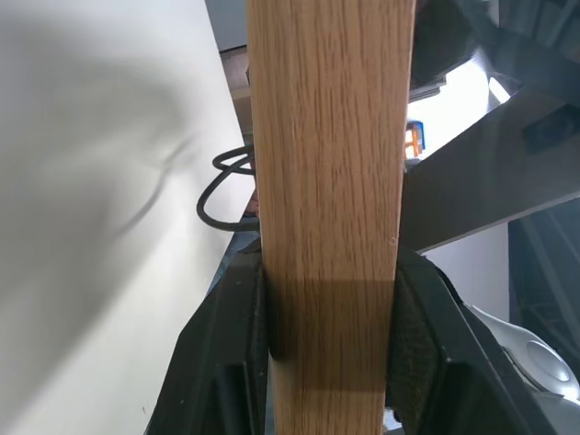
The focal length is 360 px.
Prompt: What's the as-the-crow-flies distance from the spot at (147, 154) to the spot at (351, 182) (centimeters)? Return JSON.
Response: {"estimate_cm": 25.0}

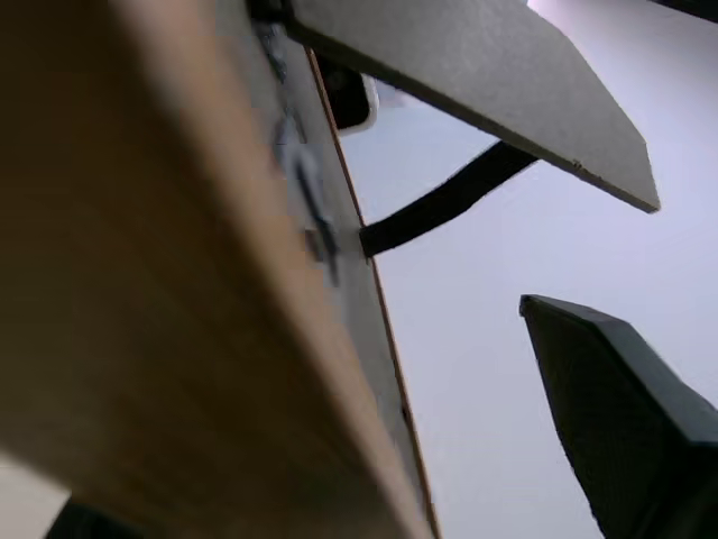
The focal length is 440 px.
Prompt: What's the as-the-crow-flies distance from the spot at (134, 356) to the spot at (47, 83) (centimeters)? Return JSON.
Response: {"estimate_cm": 2.7}

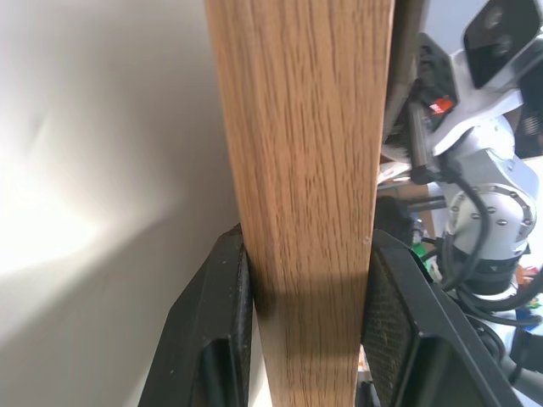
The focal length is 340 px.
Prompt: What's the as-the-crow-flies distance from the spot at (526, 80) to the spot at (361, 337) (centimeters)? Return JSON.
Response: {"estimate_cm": 15.2}

